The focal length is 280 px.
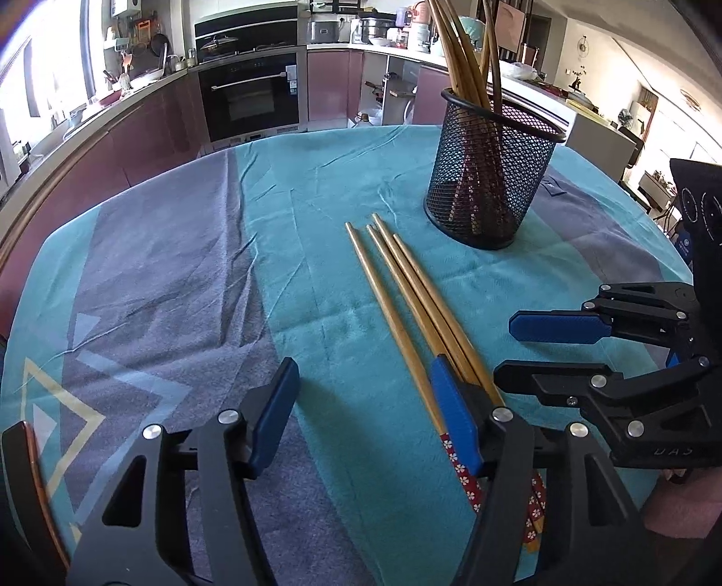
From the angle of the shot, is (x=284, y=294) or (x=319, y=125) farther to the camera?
(x=319, y=125)

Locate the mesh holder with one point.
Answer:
(492, 176)

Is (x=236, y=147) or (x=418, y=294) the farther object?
(x=236, y=147)

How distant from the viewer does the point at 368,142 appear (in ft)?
0.91

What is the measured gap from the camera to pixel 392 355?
0.14 meters

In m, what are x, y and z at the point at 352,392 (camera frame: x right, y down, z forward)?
(-0.005, 0.046, 0.122)

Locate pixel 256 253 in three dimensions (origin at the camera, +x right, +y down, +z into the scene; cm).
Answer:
(-7.0, -2.5, 17.0)

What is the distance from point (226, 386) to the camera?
11.7 centimetres

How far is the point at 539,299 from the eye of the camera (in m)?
0.16

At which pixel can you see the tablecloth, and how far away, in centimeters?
(181,270), 15.8 centimeters

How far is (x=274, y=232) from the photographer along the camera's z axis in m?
0.18

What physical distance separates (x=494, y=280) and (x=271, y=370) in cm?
14.6

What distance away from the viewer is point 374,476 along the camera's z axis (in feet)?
0.32

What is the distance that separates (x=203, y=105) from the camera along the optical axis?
1474mm

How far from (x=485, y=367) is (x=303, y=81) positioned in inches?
90.32

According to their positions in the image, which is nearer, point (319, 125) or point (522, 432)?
point (522, 432)

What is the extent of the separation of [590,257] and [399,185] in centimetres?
19.5

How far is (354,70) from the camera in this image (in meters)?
1.62

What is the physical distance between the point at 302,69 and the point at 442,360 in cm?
228.0
